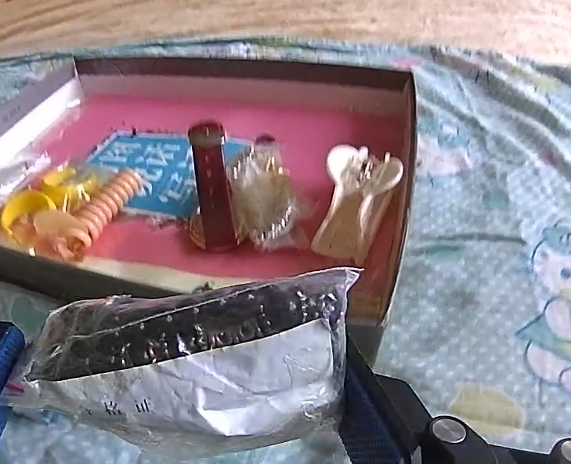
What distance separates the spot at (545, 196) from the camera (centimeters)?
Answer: Approximately 27.1 cm
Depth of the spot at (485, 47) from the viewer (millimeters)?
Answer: Approximately 447 mm
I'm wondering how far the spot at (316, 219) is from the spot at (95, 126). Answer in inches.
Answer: Approximately 8.3 in
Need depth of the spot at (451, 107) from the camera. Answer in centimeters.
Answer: Approximately 35.8 cm
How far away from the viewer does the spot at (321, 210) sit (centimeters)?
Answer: Approximately 27.2 cm
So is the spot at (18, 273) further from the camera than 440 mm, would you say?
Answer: No
